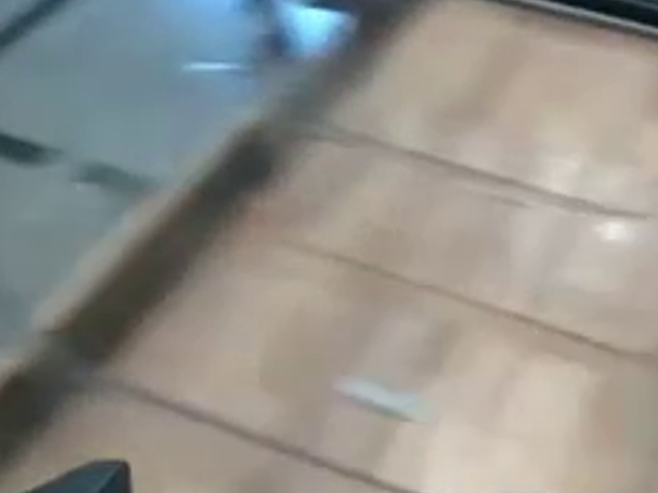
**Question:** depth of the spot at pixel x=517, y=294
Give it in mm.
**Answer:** 467 millimetres

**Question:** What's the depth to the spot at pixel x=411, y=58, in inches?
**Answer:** 25.0 inches

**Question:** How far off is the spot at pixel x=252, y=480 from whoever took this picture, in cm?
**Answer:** 38.3 centimetres

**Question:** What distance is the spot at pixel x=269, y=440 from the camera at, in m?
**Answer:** 0.398 metres

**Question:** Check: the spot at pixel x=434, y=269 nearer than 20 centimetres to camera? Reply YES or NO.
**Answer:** NO

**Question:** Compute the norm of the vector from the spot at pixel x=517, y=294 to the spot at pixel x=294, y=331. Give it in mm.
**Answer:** 115 millimetres

